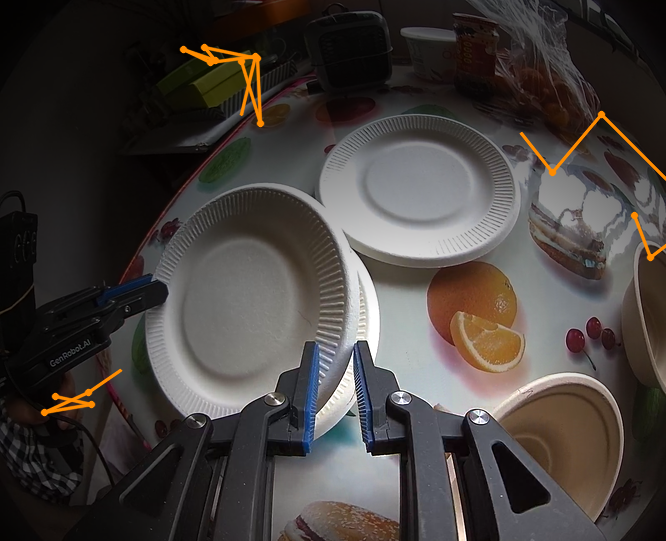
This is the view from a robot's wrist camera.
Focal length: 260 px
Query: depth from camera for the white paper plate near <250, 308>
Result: The depth is 15.8 cm.
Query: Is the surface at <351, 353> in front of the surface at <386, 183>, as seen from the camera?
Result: yes
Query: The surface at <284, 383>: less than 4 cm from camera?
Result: no
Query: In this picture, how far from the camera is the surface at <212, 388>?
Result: Depth: 15.1 cm.
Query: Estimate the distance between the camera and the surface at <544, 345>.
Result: It's about 12.4 cm away.
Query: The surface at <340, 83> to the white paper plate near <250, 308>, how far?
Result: Best guess: 34.4 cm.
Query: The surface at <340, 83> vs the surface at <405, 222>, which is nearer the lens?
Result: The surface at <405, 222> is closer to the camera.
